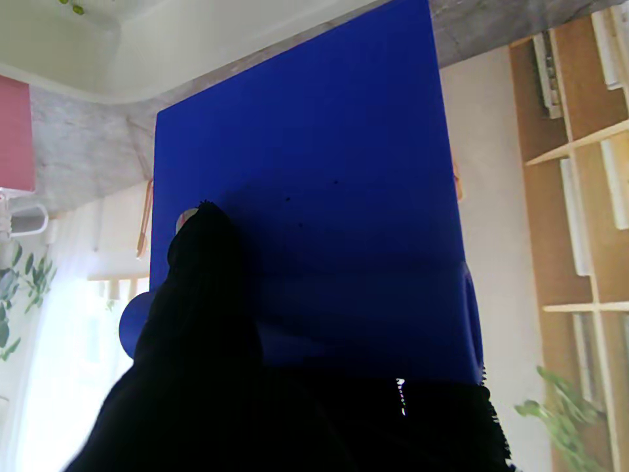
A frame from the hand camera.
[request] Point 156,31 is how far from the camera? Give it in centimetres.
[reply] Roughly 20.8 centimetres.
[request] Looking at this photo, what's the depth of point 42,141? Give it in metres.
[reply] Approximately 0.398 metres.
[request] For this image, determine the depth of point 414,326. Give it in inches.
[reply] The camera is 3.1 inches from point 414,326.
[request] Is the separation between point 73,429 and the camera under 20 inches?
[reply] no
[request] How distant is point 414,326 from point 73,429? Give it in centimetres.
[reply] It's about 81.6 centimetres.
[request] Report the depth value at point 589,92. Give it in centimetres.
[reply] The depth is 27.5 centimetres.
